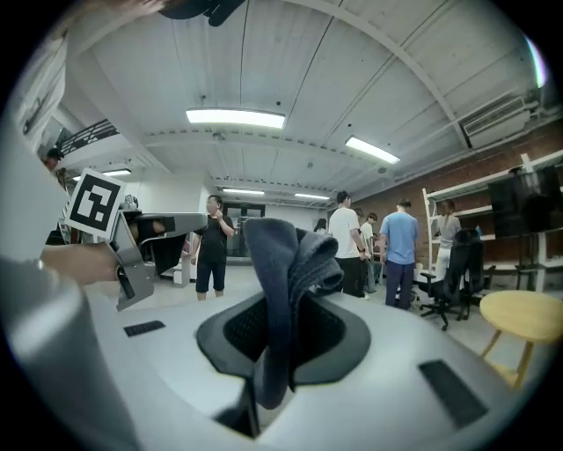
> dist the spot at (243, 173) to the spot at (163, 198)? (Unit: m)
Around 2.33 m
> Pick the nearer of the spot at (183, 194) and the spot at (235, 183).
The spot at (183, 194)
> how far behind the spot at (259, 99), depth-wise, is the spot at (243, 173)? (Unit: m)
Around 2.27 m
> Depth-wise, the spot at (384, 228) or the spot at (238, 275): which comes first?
The spot at (384, 228)
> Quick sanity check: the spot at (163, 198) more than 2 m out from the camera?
Yes
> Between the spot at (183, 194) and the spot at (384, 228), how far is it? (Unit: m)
Around 4.29 m
